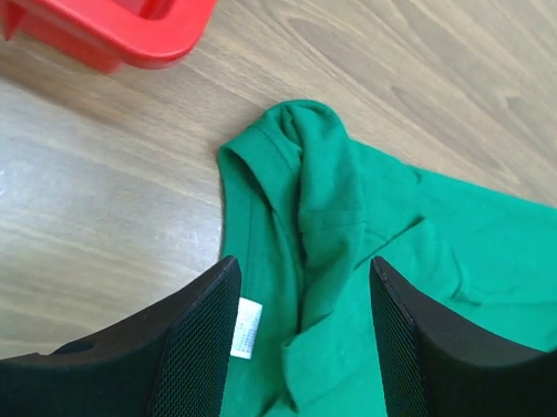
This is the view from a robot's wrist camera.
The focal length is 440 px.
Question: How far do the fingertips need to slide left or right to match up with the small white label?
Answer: left 34 mm

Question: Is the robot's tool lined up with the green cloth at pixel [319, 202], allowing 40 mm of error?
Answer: nope

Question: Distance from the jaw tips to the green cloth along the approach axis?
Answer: 89 mm

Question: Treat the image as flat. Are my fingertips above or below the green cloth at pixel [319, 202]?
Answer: below

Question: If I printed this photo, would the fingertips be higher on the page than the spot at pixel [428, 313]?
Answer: yep

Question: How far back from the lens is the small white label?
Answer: 244 mm

